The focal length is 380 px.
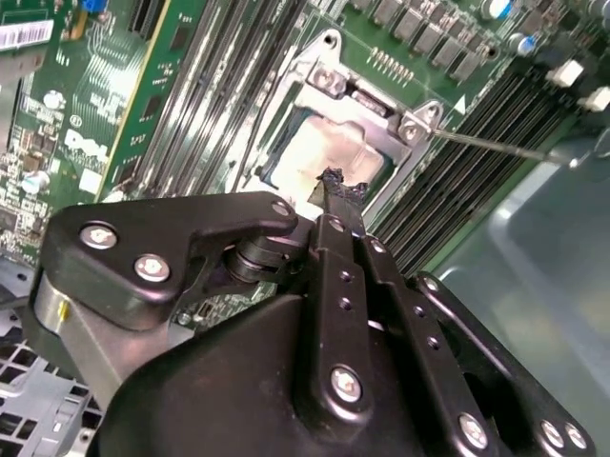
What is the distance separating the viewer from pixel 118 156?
6.01 inches

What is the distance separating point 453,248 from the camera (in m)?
0.21

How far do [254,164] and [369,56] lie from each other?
0.229 ft

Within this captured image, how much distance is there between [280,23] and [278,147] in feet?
0.17

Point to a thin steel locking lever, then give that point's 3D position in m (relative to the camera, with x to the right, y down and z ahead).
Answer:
(496,145), at (0.090, -0.038, 0.176)

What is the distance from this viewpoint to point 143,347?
0.07 metres

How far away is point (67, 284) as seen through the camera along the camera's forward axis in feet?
0.22

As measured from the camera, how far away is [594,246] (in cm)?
14.8

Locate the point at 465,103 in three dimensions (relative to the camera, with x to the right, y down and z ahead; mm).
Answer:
(73, -56, 170)

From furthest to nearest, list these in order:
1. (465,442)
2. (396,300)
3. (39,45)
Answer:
(39,45) → (396,300) → (465,442)

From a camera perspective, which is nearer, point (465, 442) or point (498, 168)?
point (465, 442)

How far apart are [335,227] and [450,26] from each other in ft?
0.33

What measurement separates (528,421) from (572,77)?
13.4 cm

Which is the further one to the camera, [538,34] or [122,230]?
[538,34]

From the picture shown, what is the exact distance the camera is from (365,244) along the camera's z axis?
4.89 inches

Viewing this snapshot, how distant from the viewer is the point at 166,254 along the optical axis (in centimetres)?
7.6

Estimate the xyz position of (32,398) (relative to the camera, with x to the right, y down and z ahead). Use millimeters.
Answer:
(-163, 104, 226)

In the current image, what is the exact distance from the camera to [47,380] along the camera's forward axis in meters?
0.24
